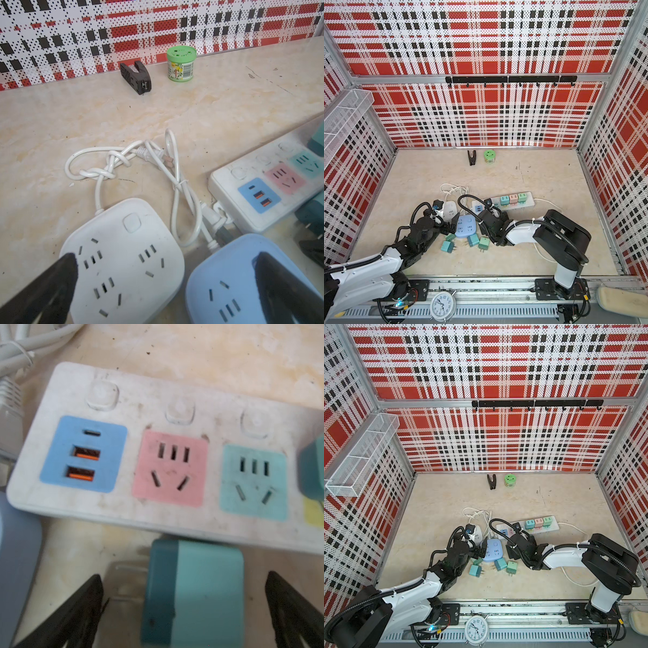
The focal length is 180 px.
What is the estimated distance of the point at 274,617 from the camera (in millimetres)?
82

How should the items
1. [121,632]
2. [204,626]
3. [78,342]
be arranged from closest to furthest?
[204,626] → [121,632] → [78,342]

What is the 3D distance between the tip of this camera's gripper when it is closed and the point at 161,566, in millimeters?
22

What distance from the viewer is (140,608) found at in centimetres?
10.1

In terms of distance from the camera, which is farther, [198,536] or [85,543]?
[85,543]

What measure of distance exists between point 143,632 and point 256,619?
0.214 feet

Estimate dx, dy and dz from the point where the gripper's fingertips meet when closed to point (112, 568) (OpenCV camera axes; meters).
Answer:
(-0.037, -0.005, 0.013)

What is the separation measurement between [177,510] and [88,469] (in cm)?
4.7

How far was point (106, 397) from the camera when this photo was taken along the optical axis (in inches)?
3.86

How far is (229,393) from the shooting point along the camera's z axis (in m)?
0.099

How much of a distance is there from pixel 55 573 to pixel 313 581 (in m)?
0.149

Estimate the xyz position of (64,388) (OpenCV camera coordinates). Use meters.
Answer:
(-0.051, -0.049, 0.102)

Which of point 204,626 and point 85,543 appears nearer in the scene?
point 204,626

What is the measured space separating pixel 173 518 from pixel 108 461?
4.1 centimetres

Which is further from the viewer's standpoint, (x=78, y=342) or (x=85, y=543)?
(x=78, y=342)

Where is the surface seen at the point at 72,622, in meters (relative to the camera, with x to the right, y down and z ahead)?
(-0.034, 0.050, 0.076)

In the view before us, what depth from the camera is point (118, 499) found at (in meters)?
0.086

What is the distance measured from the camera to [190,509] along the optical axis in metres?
0.084

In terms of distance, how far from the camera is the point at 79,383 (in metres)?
0.102

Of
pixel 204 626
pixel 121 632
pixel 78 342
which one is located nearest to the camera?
pixel 204 626

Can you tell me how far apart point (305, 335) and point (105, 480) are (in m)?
0.210

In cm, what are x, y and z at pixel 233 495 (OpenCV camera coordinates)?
(3.5, 0.4, 8.5)

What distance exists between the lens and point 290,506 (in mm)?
83

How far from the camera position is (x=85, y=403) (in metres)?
0.099

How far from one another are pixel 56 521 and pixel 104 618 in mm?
57

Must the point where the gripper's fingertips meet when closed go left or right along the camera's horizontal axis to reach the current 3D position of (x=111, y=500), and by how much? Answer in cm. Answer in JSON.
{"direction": "left", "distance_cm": 3.3}

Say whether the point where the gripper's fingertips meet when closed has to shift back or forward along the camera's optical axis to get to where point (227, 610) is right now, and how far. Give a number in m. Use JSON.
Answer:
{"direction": "back", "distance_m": 0.017}
